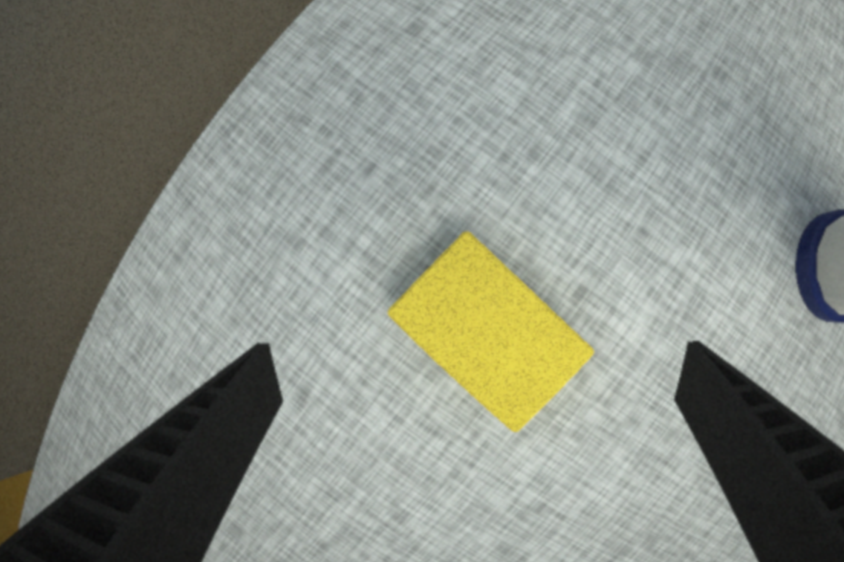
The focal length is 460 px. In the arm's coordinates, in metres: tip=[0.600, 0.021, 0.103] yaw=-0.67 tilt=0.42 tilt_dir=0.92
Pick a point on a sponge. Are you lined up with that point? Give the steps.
Sponge: at (490, 332)
Spot straight below the gripper: (480, 320)
Error right in the picture ≈ 0.006 m
Error up in the picture ≈ -0.007 m
Picture right, in the arm's axes = (cos(yaw), sin(yaw)) = (cos(-0.67), sin(-0.67)) = (0.784, -0.621)
Picture up, in the arm's axes = (-sin(yaw), cos(yaw)) = (0.621, 0.784)
Move = error right × picture right + error up × picture up = 0.006 × (0.784, -0.621) + (-0.007) × (0.621, 0.784) = (0.000, -0.009) m
Goal = tip + move = (0.600, 0.021) + (0.000, -0.009) = (0.600, 0.012) m
Distance to move = √(0.000² + (-0.009)²) = 0.009 m
Lined up (within 0.02 m)? 0.009 < 0.02, so yes
